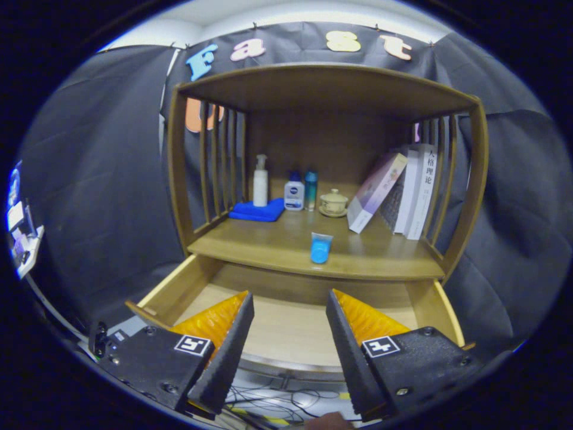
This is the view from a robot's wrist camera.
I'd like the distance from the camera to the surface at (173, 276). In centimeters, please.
29.7 cm.
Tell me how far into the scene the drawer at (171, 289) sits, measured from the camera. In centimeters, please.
28.5 cm.
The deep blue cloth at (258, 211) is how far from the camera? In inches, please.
20.9 in.
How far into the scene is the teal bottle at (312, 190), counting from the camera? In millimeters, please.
577 mm.
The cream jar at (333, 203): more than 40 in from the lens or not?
No.
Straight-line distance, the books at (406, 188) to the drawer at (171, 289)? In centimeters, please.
55.6 cm.
